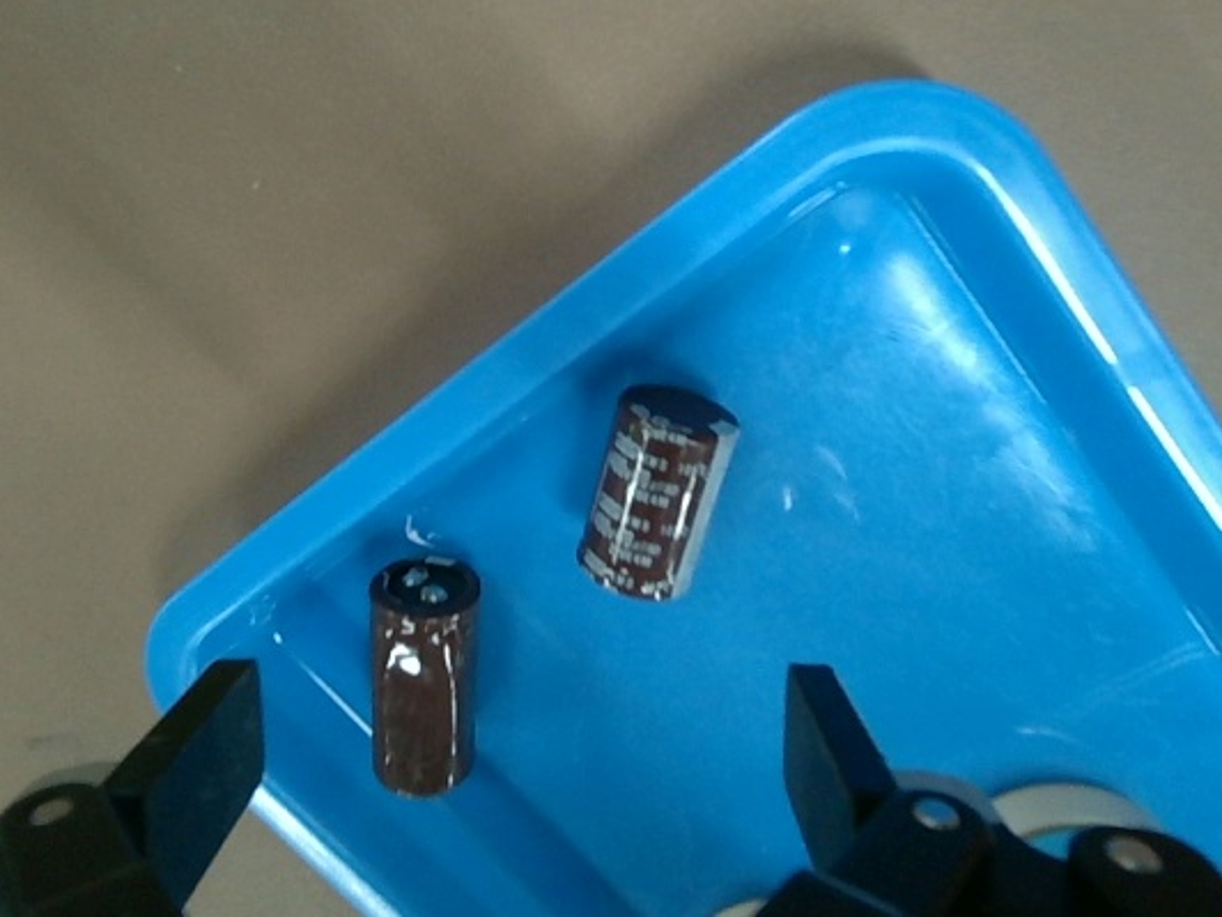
Does the dark brown cylindrical capacitor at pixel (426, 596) have to move left or right to be centred horizontally in the picture?
Right.
To get the blue tray at pixel (993, 513) over to the dark brown cylindrical capacitor, would it have to go right or left in the image?
Left.
Is the dark brown cylindrical capacitor narrow enough for the jaws at an opening of 5 cm? (Y/N)
Y.
